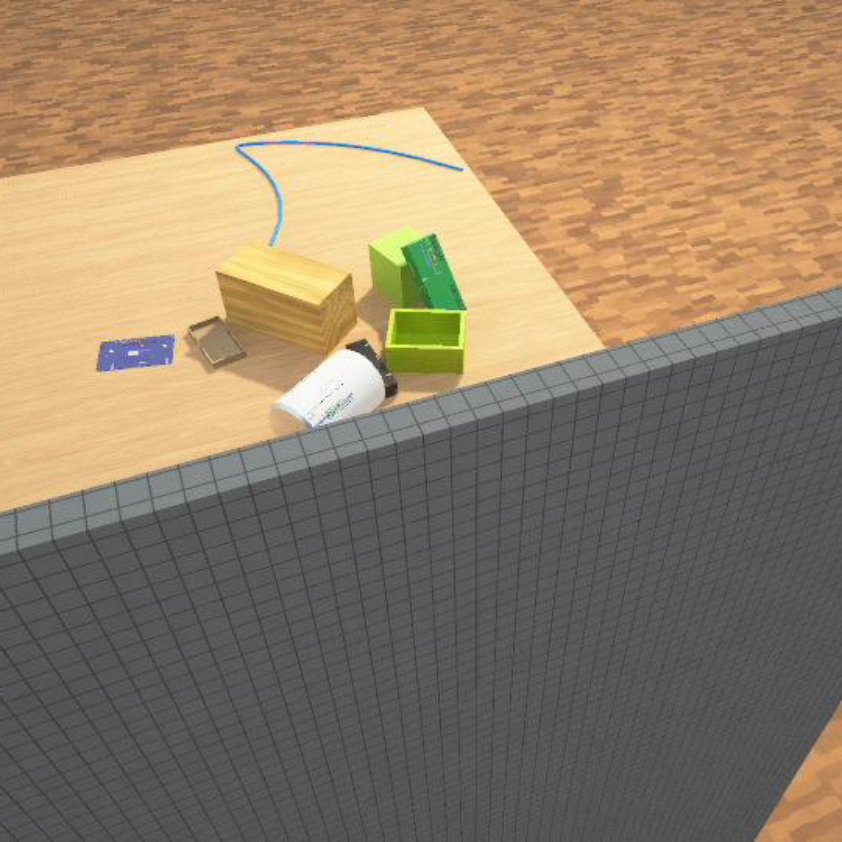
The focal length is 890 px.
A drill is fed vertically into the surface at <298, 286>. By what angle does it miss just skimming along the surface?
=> about 90°
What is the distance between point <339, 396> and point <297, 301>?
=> about 0.163 m
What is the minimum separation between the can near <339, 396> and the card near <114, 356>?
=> about 0.191 m
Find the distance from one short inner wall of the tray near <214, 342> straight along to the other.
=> about 0.077 m
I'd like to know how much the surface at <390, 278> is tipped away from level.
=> about 90°
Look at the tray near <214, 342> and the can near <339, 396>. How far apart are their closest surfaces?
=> about 0.126 m
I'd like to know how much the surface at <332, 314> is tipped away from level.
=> about 90°
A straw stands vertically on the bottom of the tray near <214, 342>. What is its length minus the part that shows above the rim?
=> about 0.008 m
